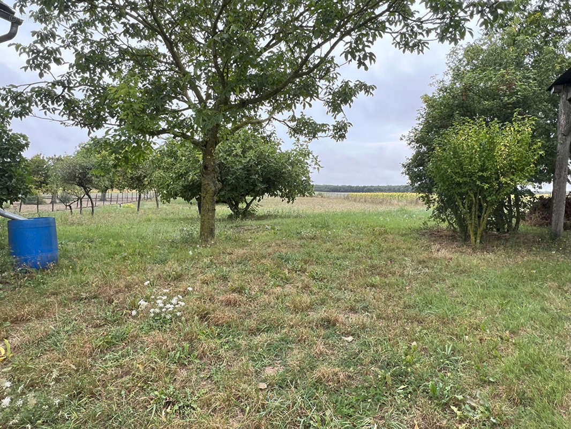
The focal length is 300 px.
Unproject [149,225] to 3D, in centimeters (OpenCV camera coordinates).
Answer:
(-428, 35, 934)

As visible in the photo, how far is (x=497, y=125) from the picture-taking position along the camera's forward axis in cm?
556

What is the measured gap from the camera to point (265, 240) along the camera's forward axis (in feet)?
21.3

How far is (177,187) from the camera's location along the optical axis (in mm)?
10555

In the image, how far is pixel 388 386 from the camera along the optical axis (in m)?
1.98

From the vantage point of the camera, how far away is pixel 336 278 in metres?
4.12

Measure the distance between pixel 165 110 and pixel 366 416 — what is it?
16.5 feet

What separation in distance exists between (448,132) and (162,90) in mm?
5808

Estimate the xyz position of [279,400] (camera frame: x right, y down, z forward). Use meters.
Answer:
(-0.04, 1.15, 1.84)

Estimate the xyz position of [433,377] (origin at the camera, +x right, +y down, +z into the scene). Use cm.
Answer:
(102, 112, 204)

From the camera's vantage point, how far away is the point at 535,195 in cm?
712

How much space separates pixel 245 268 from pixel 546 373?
11.0ft

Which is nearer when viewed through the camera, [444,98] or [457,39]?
[457,39]

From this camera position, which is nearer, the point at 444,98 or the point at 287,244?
the point at 287,244

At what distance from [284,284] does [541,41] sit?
10.4m

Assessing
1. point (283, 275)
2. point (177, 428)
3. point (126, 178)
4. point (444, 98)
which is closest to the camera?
point (177, 428)

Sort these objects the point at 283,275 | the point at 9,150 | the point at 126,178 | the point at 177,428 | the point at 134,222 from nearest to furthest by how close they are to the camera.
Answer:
the point at 177,428, the point at 283,275, the point at 9,150, the point at 134,222, the point at 126,178

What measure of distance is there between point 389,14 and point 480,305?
4855mm

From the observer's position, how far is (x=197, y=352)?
2.34 metres

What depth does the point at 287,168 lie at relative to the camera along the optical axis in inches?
428

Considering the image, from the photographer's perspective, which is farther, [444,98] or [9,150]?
[444,98]

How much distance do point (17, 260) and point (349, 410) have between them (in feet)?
15.4

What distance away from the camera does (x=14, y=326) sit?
108 inches
